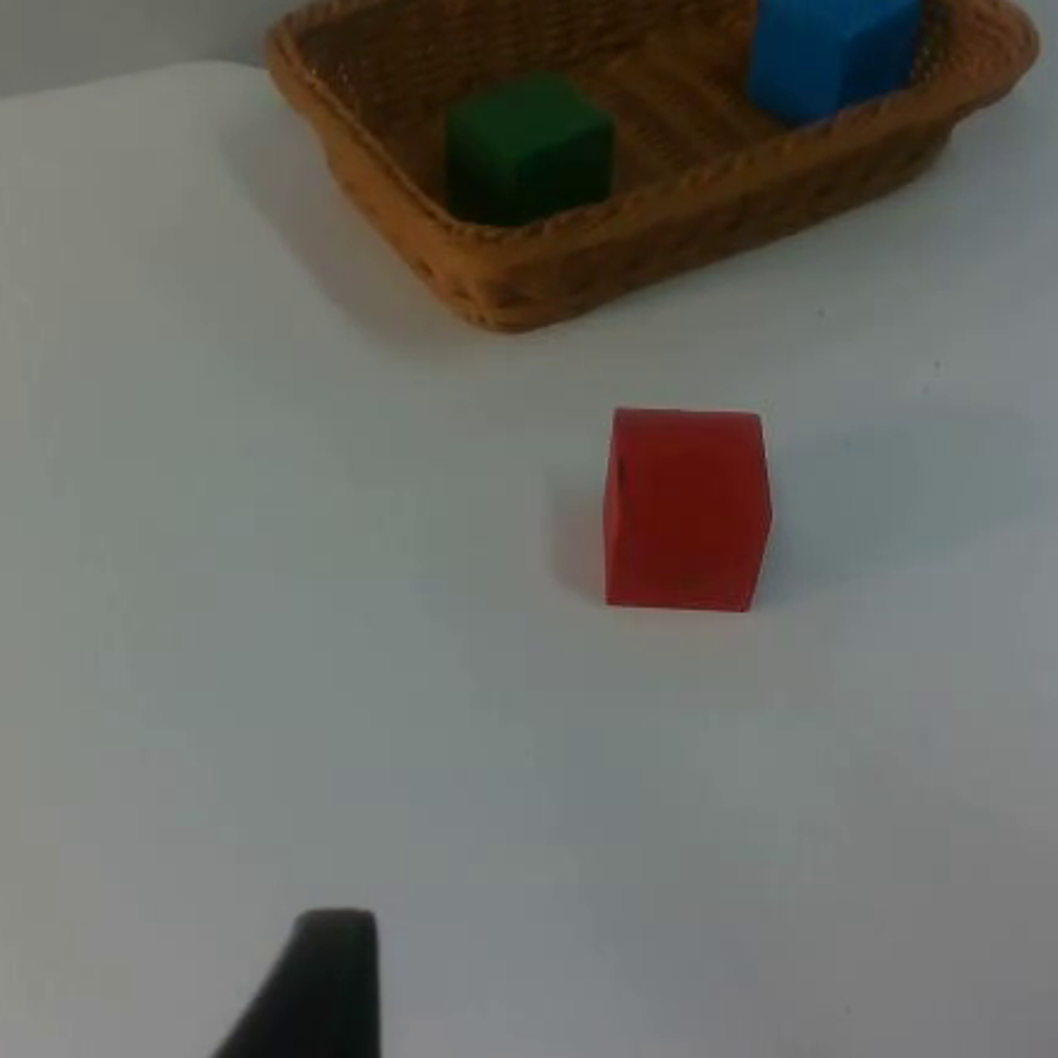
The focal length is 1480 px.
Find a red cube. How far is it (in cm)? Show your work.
Location: (686, 512)
Edge pixels: (685, 609), (691, 413)
Span in the image = √((691 − 685)² + (609 − 413)²) = 196 px
True span ≈ 6.6 cm
Distance = focal length × true span / span in the image = 1480 × 6.6 / 196 = 49.8 cm
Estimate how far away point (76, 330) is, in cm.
60.5
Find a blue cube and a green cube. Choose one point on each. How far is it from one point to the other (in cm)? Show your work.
Blue cube: pixel (831, 52), depth ≈ 63.2 cm
Green cube: pixel (531, 148), depth ≈ 57.6 cm
Offset in the image plane ≈ 14.2 cm
Depth offset = 63.2 − 57.6 = 5.6 cm
Straight-line distance = √(offset in the image plane² + depth offset²) = √(14.2² + 5.6²) = 15.3 cm
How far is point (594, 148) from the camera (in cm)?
59.1
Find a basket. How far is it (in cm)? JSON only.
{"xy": [717, 180], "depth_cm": 56.4}
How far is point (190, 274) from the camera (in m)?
0.63
